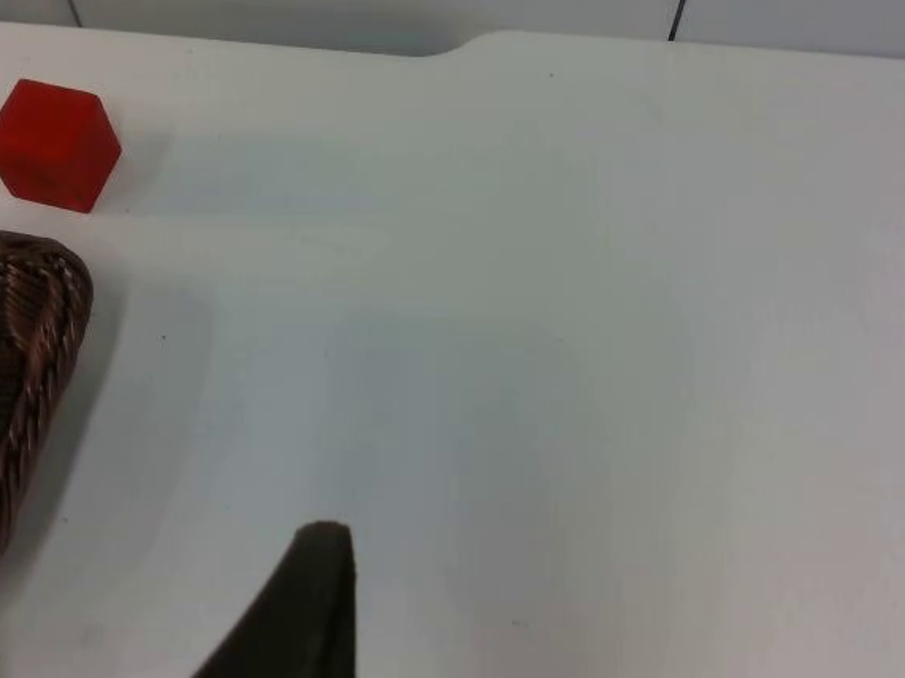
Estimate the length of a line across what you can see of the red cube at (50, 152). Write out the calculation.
Real size ~ 6.7 cm
Edge pixels: (39, 202), (65, 88)
Apparent size = sqrt((65 - 39)**2 + (202 - 88)**2) = 117 px
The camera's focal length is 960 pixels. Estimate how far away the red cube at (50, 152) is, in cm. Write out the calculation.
Depth = focal length * real size / apparent size = 960 * 6.7 / 117 = 55.0 cm
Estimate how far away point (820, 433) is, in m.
0.484
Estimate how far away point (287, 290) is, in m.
0.532
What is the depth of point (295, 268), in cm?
53.8
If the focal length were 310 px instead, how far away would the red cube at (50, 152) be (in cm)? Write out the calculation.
Depth = focal length * real size / apparent size = 310 * 6.7 / 117 = 17.8 cm
